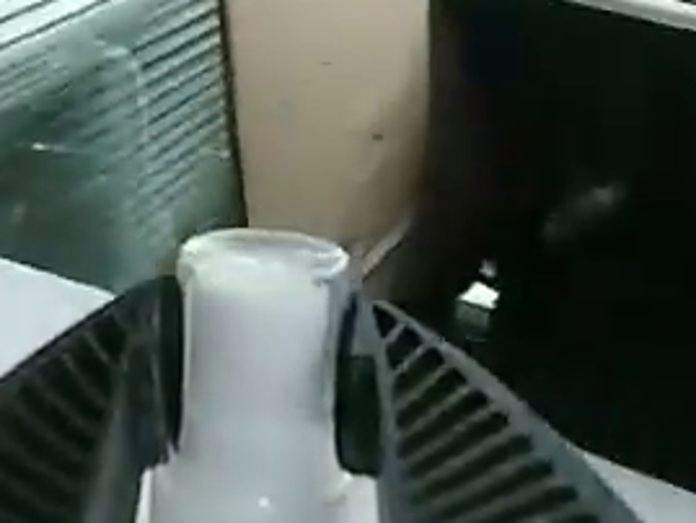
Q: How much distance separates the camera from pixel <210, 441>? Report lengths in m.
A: Somewhere near 0.141 metres.
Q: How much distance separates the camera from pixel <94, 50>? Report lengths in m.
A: Somewhere near 1.022 metres.
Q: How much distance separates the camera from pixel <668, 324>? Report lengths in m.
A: Somewhere near 0.641 metres.
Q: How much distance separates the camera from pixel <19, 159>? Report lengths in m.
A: Somewhere near 0.980 metres.
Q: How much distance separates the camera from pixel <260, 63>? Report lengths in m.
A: Somewhere near 1.111 metres.
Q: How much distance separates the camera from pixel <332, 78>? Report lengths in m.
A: Somewhere near 1.223 metres.
